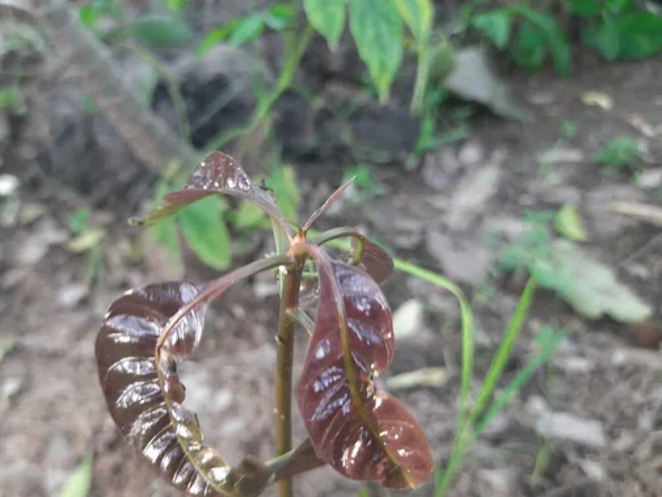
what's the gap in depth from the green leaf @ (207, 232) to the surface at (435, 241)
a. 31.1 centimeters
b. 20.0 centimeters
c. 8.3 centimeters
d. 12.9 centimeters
d.
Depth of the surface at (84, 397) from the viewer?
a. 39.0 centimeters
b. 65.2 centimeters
b.
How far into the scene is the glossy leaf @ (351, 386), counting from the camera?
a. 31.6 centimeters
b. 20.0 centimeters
a.
